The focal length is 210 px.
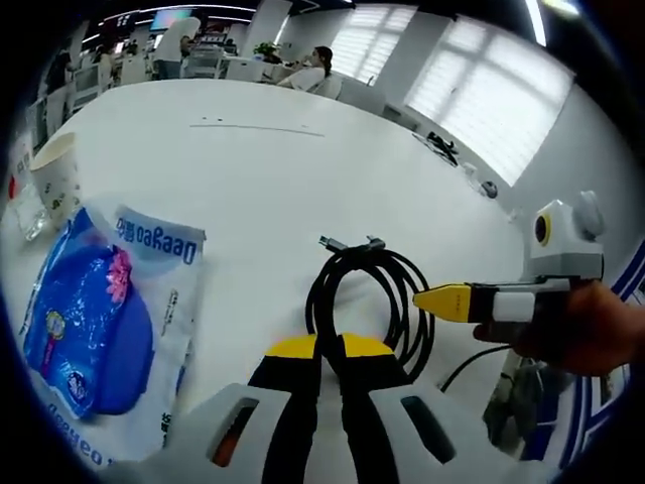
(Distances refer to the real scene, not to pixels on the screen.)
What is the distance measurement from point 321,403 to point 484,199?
3.988 feet

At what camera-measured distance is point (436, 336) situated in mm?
193

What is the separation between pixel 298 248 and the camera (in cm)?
20.2

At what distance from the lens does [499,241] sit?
0.546 metres

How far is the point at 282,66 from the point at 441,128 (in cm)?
248.1

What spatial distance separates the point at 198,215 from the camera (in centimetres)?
17.7

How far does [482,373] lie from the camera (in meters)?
0.175

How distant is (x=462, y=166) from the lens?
1429mm

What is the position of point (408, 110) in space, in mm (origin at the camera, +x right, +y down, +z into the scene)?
(1048, -1722, 2311)

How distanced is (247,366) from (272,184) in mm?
208

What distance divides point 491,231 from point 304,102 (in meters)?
0.794

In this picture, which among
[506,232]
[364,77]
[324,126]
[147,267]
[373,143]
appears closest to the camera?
[147,267]

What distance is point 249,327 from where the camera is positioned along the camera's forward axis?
0.135 metres

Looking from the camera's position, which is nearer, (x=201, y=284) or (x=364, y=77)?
(x=201, y=284)

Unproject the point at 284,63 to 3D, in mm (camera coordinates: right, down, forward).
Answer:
(-722, -2846, 2491)

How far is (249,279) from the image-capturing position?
0.159m

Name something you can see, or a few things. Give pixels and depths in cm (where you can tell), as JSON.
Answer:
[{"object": "flat blue-and-white plastic packet", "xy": [96, 324]}, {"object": "white tabletop", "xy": [302, 171], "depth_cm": 30.1}, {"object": "coiled black cable", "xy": [376, 303]}, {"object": "paper cup", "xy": [57, 176]}]

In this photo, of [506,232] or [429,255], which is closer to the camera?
[429,255]
